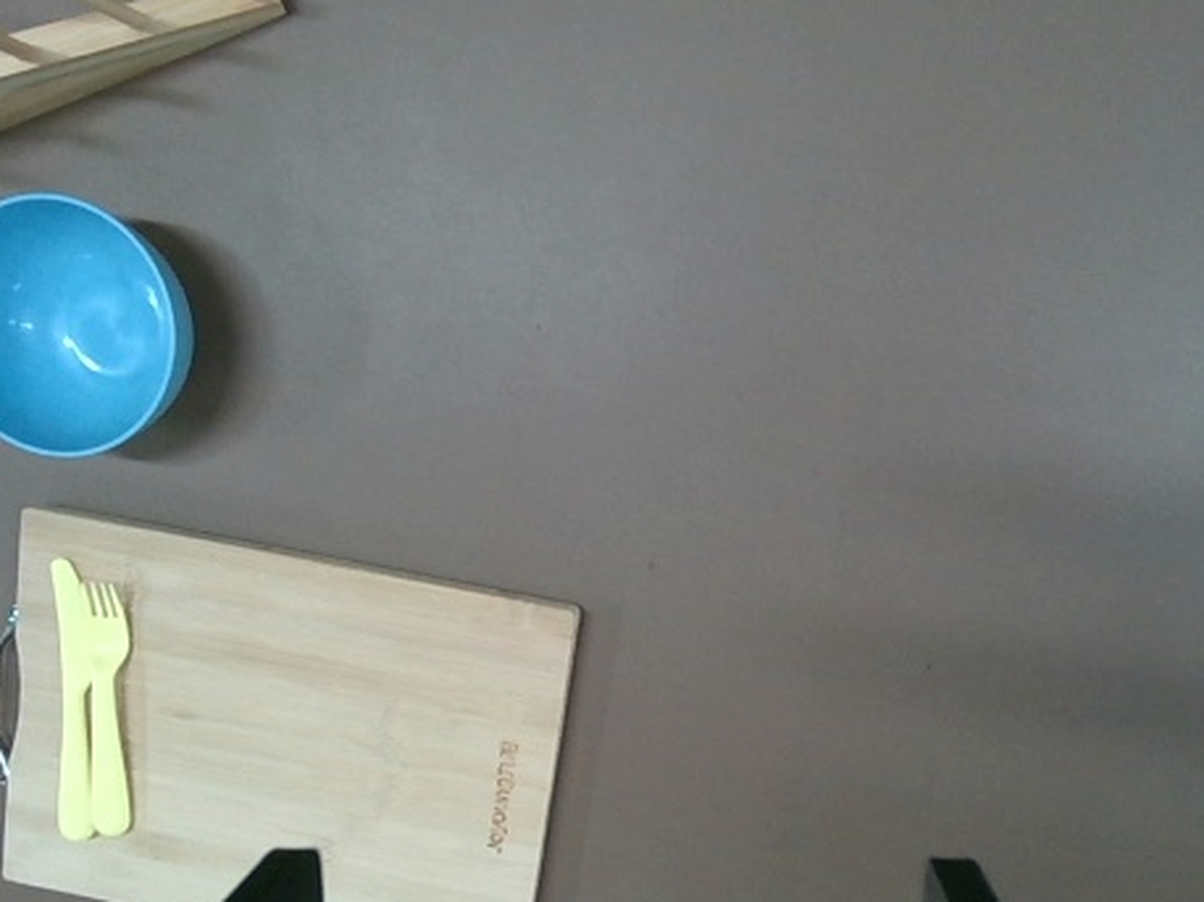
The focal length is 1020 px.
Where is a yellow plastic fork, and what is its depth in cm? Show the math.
Position in the image: (111, 637)
Edge pixels: (107, 584), (113, 834)
Apparent span = √((113 - 107)² + (834 - 584)²) = 250 px
True span ≈ 15.3 cm
Distance from the camera = focal length · true span / apparent span = 1020 · 15.3 / 250 = 62.4 cm
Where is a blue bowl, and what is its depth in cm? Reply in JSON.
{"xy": [64, 340], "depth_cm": 56.8}
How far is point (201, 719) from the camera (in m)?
0.599
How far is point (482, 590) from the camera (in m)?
0.585
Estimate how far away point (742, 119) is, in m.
0.538
